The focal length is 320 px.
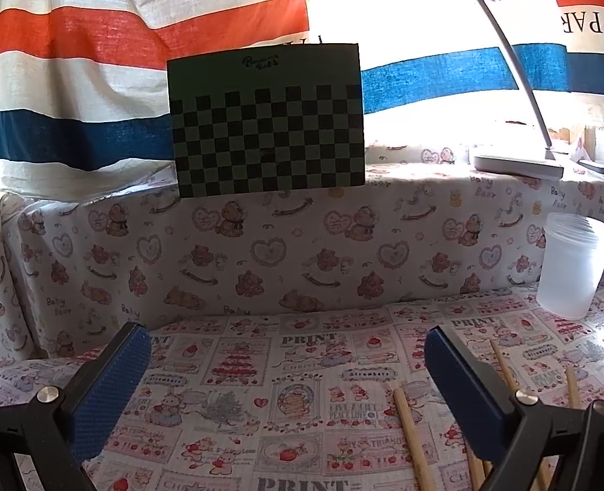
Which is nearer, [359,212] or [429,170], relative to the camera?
[359,212]

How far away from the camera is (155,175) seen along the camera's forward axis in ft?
1.194

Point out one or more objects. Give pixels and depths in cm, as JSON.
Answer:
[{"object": "striped curtain", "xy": [103, 39], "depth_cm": 24.9}, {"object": "green checkered box", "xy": [269, 126], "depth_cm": 26.4}, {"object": "counter", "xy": [234, 433], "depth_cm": 19.7}]

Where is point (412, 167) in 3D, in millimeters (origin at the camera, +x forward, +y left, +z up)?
(377, -138, 95)

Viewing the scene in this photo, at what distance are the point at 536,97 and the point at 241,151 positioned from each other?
0.376 m

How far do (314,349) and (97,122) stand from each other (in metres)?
0.330

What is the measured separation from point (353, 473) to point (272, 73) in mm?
303

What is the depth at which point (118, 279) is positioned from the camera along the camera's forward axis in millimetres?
336

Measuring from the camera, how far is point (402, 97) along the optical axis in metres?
0.391

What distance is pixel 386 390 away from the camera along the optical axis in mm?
227

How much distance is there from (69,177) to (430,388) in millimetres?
417

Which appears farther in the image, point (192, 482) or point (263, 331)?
point (263, 331)

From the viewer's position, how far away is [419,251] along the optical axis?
339mm

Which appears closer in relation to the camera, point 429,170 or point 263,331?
point 263,331

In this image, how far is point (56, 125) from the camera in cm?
27.7

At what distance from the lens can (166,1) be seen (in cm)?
26.7

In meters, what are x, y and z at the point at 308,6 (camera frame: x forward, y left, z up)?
(0.358, -0.013, 0.330)

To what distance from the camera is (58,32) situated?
0.226 meters
